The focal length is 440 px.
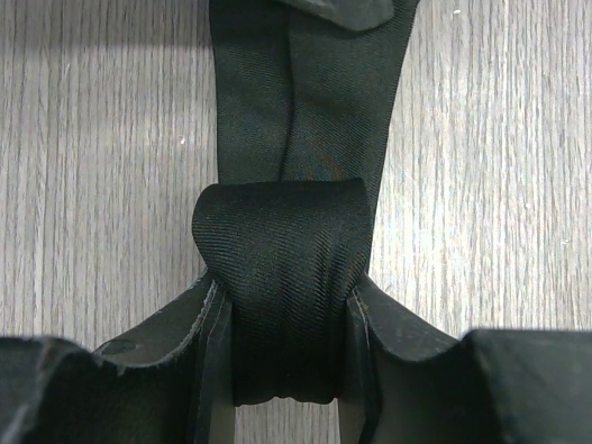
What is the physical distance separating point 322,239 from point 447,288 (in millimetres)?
65

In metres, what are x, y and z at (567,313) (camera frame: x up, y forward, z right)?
(-0.032, 0.156, 0.097)

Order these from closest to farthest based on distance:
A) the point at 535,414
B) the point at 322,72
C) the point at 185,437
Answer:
the point at 535,414 → the point at 185,437 → the point at 322,72

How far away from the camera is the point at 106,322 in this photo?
154mm

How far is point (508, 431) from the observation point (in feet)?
0.115

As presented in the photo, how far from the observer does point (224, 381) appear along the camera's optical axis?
110 mm

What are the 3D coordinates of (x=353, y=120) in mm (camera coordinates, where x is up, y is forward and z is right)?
(35, 152, 20)

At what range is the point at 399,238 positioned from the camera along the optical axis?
0.156m

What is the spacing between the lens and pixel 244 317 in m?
0.112

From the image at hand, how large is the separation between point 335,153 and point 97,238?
0.290ft

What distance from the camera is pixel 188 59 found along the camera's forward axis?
157 mm

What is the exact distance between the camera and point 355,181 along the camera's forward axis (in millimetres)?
138

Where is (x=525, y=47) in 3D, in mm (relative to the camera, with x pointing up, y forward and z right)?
(64, 159, 84)

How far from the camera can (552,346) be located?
3.4 centimetres

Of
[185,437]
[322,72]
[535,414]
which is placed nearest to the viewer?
[535,414]

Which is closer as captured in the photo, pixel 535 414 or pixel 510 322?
pixel 535 414

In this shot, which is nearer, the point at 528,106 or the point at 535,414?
the point at 535,414

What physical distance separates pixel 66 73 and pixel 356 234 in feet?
0.393

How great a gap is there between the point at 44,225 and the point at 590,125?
0.655 feet

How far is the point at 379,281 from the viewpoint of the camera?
15.6cm

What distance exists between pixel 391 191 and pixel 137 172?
0.090 metres

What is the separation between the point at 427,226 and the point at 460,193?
17 mm

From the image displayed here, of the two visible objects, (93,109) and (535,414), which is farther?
(93,109)
